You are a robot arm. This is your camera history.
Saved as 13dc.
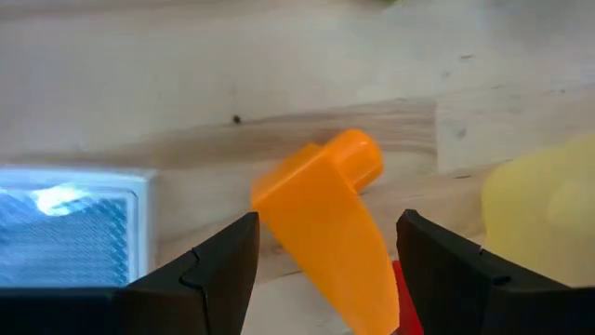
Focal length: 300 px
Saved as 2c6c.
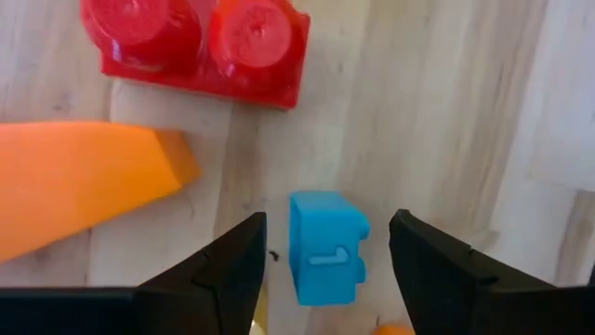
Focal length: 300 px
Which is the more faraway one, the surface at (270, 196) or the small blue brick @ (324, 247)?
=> The surface at (270, 196)
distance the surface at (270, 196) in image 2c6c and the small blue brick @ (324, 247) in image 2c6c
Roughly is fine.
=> 4 centimeters
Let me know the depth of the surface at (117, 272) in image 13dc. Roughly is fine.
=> 13 centimeters
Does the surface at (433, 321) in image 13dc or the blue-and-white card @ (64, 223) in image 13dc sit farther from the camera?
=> The blue-and-white card @ (64, 223) in image 13dc
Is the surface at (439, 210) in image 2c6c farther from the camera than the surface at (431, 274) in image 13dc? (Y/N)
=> Y
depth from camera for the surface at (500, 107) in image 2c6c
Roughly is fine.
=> 13 centimeters
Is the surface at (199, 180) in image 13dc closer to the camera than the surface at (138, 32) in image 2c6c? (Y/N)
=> N
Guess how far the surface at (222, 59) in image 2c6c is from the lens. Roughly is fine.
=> 8 centimeters
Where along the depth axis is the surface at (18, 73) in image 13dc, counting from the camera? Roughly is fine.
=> 13 centimeters
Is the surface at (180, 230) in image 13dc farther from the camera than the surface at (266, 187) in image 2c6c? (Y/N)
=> Y
